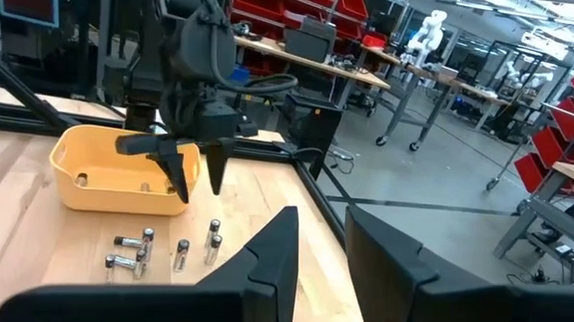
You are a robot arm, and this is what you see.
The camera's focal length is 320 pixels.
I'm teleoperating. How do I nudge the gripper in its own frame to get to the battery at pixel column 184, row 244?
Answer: Left: 148 millimeters / down: 185 millimeters / forward: 251 millimeters
